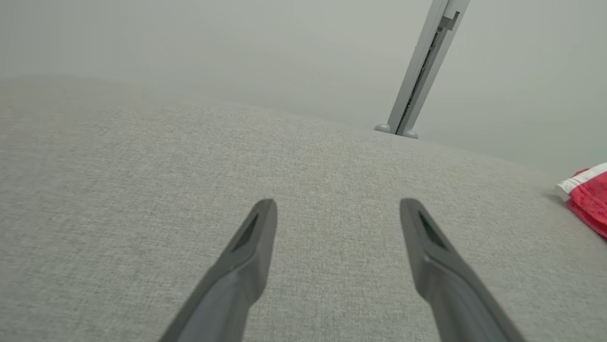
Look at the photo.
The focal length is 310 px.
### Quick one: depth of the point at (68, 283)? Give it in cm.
The depth is 16.2 centimetres.

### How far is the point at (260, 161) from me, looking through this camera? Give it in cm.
27.9 centimetres from the camera.

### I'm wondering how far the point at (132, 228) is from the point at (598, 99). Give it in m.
Somewhere around 1.020 metres.

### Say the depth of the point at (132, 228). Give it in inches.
About 7.7 inches from the camera.

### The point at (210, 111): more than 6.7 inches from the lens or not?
Yes

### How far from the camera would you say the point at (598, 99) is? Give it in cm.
69.7 centimetres, roughly.

